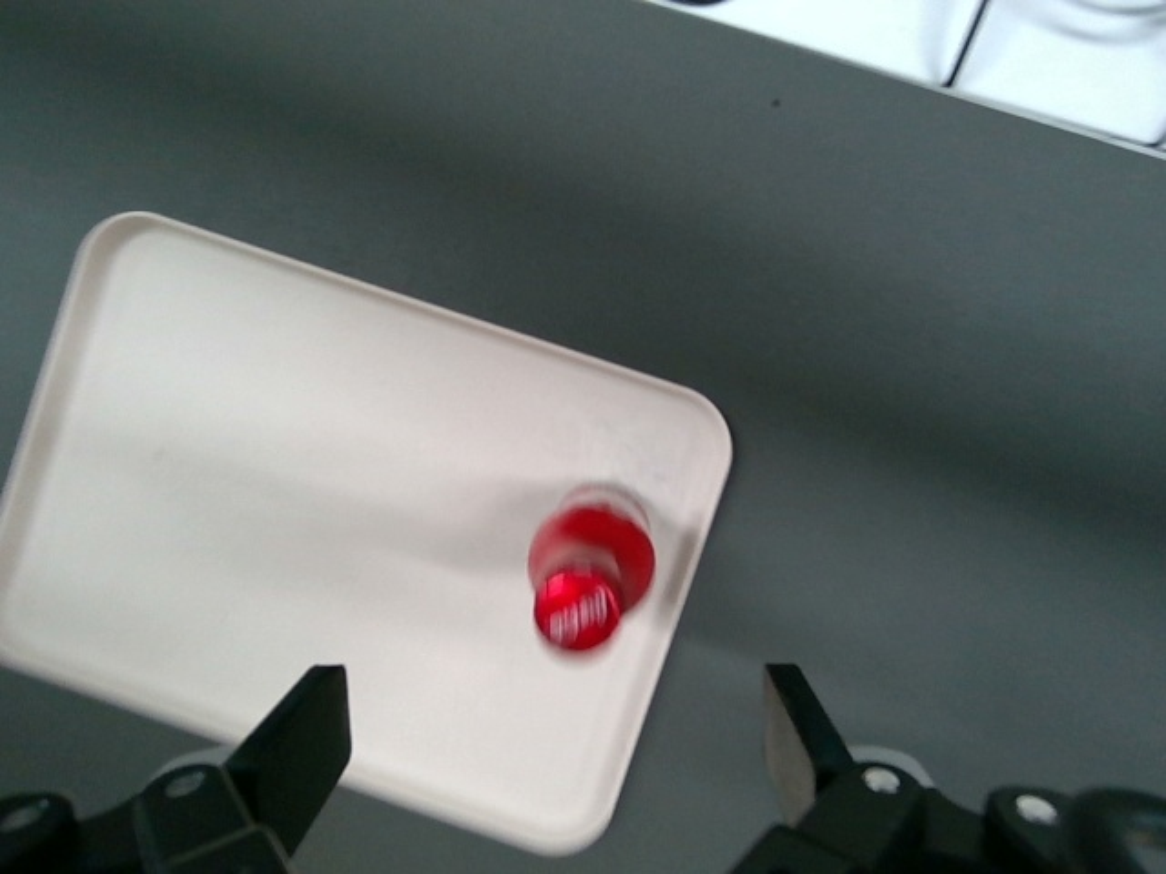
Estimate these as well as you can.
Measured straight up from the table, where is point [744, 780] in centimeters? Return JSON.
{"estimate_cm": 0.0}

